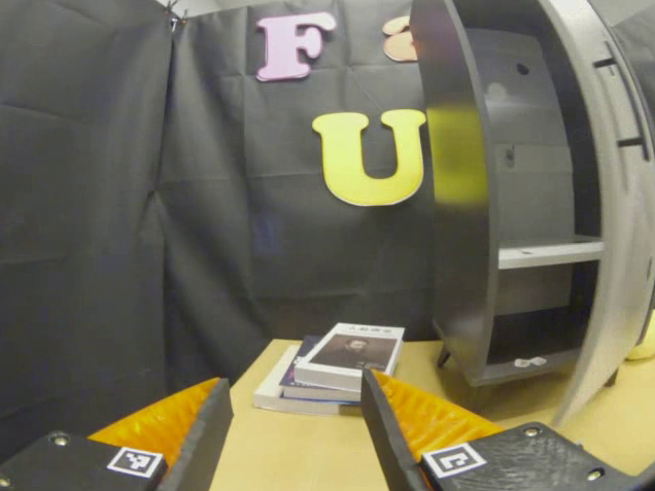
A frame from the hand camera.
the cabinet at column 460, row 184 depth (from camera): 148 millimetres
point column 172, row 184 depth beyond point column 381, row 338: 59 millimetres
camera range to point column 286, row 373: 172 millimetres
point column 279, row 376 distance to camera: 179 millimetres
camera-nearest of point column 60, row 307 and point column 270, row 205: point column 60, row 307
3D distance between the cabinet at column 460, row 184 and point column 270, row 205: 157 millimetres
point column 296, row 304 camera range: 266 millimetres
